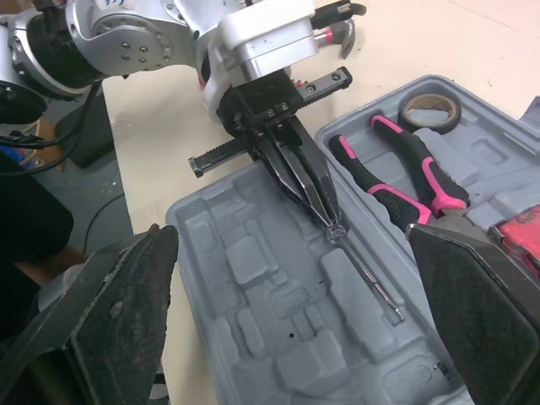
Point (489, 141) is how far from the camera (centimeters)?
About 22.8 centimeters from the camera.
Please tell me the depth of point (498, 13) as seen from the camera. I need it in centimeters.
Depth: 32.2 centimeters.
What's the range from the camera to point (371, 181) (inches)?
It's 8.8 inches away.
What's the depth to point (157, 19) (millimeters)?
It's about 215 millimeters away.
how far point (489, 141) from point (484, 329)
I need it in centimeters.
approx 20.7 centimeters
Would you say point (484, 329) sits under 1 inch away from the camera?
no
